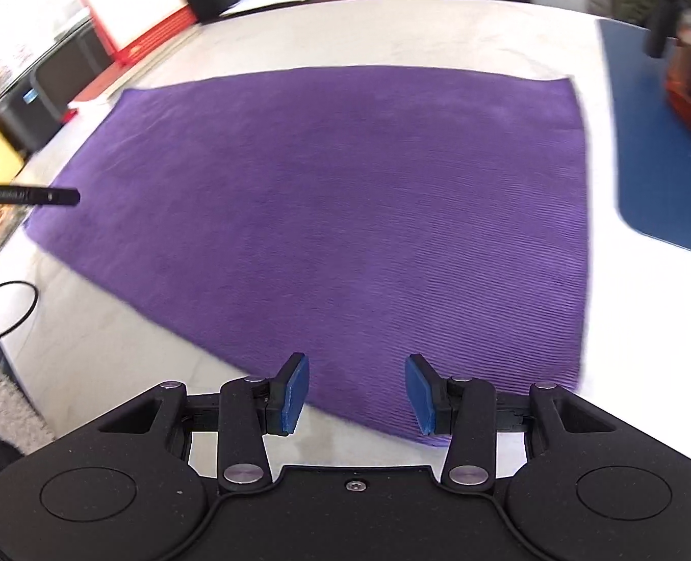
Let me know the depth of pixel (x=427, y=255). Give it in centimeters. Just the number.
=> 21.5
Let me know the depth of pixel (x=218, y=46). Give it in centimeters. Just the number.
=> 53.0
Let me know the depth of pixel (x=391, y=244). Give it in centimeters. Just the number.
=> 22.6
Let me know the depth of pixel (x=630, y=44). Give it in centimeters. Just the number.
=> 29.1
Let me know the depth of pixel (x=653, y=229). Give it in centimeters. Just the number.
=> 18.2
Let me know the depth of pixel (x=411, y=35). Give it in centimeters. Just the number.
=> 37.5
